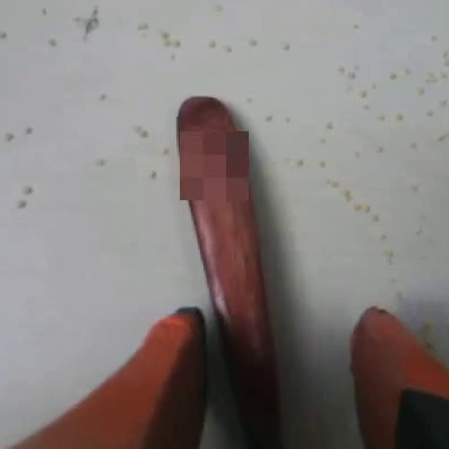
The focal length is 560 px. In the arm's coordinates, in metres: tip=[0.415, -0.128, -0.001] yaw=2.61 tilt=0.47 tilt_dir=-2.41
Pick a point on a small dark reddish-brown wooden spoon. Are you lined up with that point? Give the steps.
Small dark reddish-brown wooden spoon: pixel (226, 230)
Where the gripper would land: (280, 341)
Offset right in the picture ≈ -0.013 m
Offset up in the picture ≈ 0.025 m
Picture right, in the arm's axes = (cos(yaw), sin(yaw)) = (cos(2.61), sin(2.61)) = (-0.862, 0.507)
Picture up, in the arm's axes = (-sin(yaw), cos(yaw)) = (-0.507, -0.862)
Move = offset right · picture right + offset up · picture up = -0.013 · (-0.862, 0.507) + 0.025 · (-0.507, -0.862) = (-0.001, -0.028) m
Goal = tip + move = (0.415, -0.128) + (-0.001, -0.028) = (0.414, -0.156) m
Distance to move = √((-0.001)² + (-0.028)²) = 0.028 m
Lined up (within 0.02 m)? 0.028 ≥ 0.02, so no
